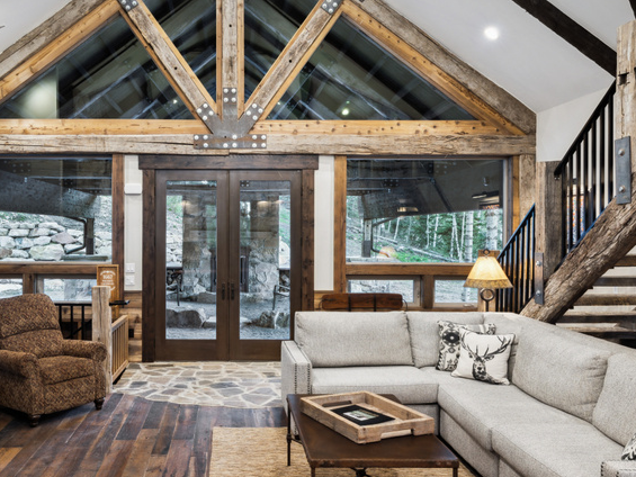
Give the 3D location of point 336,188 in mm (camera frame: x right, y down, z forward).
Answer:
(178, -579, 6717)

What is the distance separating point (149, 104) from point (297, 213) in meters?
2.10

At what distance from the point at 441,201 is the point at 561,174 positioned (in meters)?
2.43

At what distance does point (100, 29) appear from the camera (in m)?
6.15

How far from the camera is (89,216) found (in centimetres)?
634

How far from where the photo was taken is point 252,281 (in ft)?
21.4

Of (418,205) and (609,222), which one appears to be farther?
(418,205)

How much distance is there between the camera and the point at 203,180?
6422mm

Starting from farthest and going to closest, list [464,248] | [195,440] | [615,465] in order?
[464,248], [195,440], [615,465]

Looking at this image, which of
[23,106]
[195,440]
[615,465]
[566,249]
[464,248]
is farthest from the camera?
[464,248]

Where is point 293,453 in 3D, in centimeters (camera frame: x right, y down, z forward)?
(-18, 142, 380)

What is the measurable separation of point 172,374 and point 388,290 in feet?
8.99

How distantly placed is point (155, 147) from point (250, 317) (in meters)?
2.20

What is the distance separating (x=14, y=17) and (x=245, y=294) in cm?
379

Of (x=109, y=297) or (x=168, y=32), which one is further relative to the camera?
(x=168, y=32)

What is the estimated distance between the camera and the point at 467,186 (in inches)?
283

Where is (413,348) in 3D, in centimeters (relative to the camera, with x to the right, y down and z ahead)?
(73, 86, 469)

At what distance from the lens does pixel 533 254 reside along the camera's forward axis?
5122mm

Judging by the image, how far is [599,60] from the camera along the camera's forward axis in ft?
17.7

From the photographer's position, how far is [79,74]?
6.16m

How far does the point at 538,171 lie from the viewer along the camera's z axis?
472cm

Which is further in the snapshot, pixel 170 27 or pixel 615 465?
pixel 170 27

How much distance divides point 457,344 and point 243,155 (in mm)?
3190
